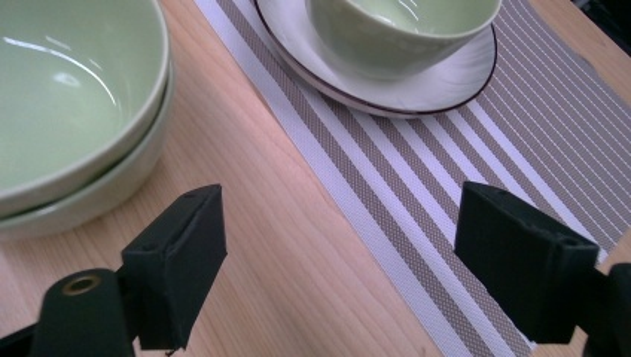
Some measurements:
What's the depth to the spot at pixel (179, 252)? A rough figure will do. I'd estimate 7 centimetres.
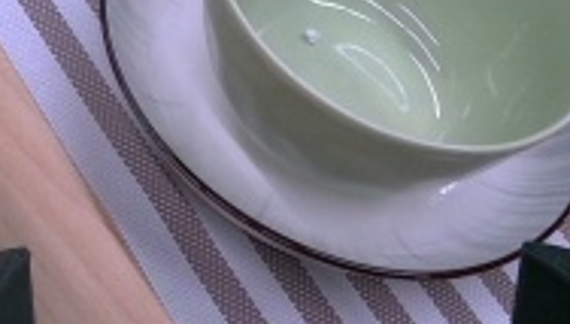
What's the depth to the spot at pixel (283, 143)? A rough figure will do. I'd estimate 19 centimetres.
